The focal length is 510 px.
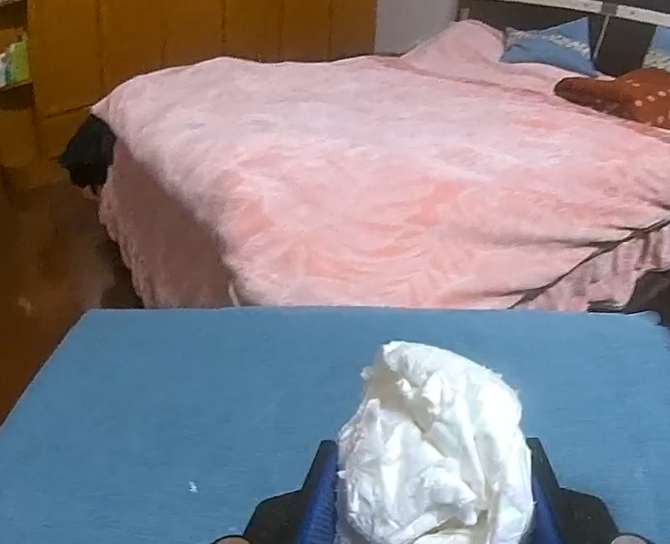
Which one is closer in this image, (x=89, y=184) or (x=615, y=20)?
(x=89, y=184)

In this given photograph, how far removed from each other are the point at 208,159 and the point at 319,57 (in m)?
2.83

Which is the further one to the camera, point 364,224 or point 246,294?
point 364,224

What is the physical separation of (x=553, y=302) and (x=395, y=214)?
12.25 inches

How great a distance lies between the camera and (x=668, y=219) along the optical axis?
934 mm

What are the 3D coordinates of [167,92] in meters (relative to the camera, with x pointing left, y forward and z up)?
(0.505, 1.385, 0.526)

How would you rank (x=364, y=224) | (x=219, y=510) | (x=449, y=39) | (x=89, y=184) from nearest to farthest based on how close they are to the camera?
(x=219, y=510) < (x=364, y=224) < (x=89, y=184) < (x=449, y=39)

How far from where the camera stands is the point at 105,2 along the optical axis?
2346mm

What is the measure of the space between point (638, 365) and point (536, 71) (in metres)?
1.77

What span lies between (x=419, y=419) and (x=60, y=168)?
3.06 m

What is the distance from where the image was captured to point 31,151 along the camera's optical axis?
2598mm

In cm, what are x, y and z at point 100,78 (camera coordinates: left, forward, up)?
(135.9, 254.1, 109.4)

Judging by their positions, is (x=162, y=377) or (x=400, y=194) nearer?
(x=162, y=377)

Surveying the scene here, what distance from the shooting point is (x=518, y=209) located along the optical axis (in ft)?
2.38

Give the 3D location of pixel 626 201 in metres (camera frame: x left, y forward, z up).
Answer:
(-0.541, 0.850, 0.145)

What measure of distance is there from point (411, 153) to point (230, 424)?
0.56m

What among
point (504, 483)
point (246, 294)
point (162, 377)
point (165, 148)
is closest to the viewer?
point (504, 483)

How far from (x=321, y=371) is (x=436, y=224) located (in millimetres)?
328

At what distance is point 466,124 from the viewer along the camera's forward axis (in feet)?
3.50

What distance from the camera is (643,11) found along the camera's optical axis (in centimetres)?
175.5

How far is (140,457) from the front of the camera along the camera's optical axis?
33.6 centimetres

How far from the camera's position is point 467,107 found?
1281 mm

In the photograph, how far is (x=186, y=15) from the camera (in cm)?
264.9
